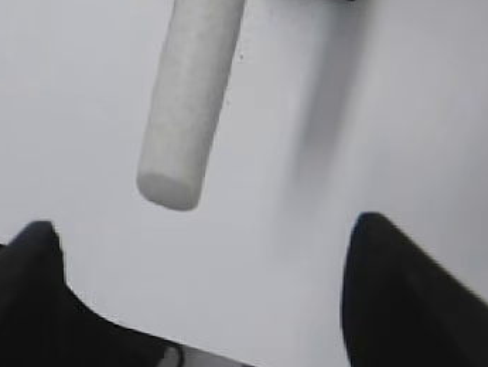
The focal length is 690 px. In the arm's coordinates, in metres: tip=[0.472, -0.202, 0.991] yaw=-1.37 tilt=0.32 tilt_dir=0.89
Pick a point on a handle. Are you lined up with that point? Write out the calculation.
Handle: pixel (202, 13)
Going straight down, the gripper lands at: (288, 101)
Error right in the image: about -0.013 m
Error up in the image: about 0.043 m
Image right, in the arm's axes = (cos(yaw), sin(yaw)) = (cos(-1.37), sin(-1.37)) = (0.199, -0.980)
Image up, in the arm's axes = (-sin(yaw), cos(yaw)) = (0.980, 0.199)
Move = error right * image right + error up * image up = -0.013 * (0.199, -0.980) + 0.043 * (0.980, 0.199) = (0.040, 0.021) m
New position = tip + move = (0.472, -0.202) + (0.040, 0.021) = (0.512, -0.181) m
Distance to move = sqrt(0.040^2 + 0.021^2) = 0.045 m
Lined up (within 0.02 m)? 0.045 >= 0.02, so no
